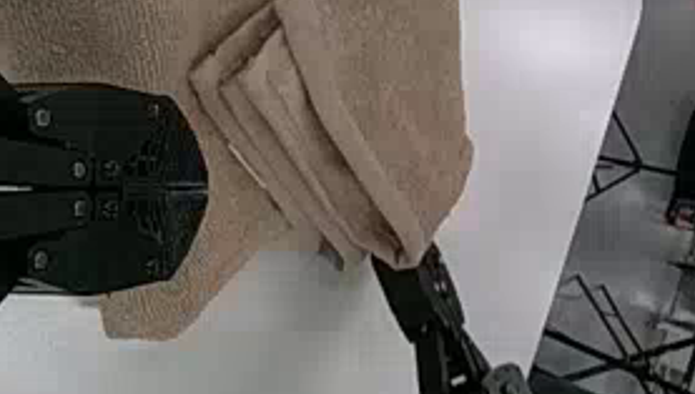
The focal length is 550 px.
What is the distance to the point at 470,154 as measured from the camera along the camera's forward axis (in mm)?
370

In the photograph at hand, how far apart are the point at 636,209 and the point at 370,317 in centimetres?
382.4

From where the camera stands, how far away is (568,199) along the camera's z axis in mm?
629

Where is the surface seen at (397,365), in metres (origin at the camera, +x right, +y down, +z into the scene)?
(0.043, 0.140, 0.452)

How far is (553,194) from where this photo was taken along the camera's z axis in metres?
0.59

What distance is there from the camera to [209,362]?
0.31 metres

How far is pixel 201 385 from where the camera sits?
1.022 feet

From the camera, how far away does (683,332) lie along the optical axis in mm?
5047

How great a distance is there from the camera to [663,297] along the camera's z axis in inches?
191.98

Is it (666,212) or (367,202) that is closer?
(367,202)

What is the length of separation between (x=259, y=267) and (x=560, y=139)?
392 millimetres

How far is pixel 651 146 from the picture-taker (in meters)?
3.70

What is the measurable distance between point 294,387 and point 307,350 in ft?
0.09

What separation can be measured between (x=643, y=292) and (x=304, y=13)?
15.740 feet

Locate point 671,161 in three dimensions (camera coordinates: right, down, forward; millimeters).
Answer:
(2623, -283, 4189)

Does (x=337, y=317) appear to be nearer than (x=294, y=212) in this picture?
No

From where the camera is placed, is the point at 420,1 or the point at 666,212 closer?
the point at 420,1

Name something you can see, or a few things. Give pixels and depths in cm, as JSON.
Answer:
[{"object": "towel", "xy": [84, 3], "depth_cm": 21.6}]
